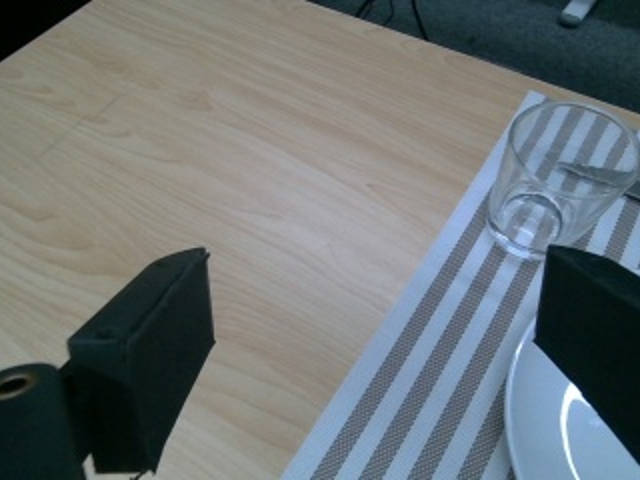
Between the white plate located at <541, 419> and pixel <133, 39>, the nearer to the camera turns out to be the white plate located at <541, 419>.
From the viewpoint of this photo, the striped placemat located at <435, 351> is 27.7 centimeters away.
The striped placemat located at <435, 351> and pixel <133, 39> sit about 44.8 centimeters from each other.
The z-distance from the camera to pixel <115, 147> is 39.8 centimeters.
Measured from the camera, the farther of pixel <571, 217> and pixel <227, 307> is pixel <227, 307>.
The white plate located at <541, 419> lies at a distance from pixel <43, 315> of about 33.9 centimeters.
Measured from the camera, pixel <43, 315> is 32.0 centimeters away.
